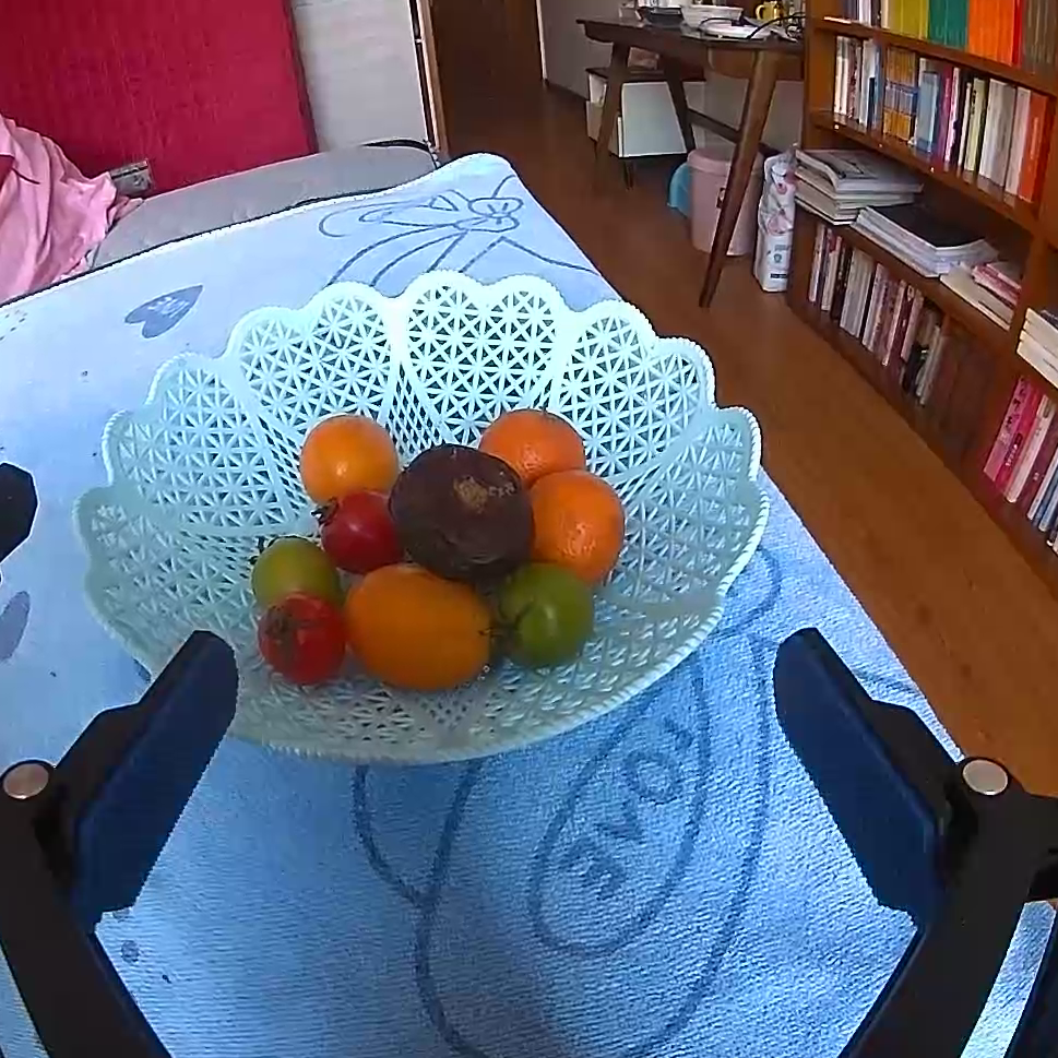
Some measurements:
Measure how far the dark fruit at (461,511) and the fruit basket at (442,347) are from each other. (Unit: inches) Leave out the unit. 4.9
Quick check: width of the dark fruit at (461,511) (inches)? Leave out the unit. 1.6
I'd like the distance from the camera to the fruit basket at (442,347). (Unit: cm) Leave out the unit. 29.0
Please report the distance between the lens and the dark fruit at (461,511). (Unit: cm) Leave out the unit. 18.2
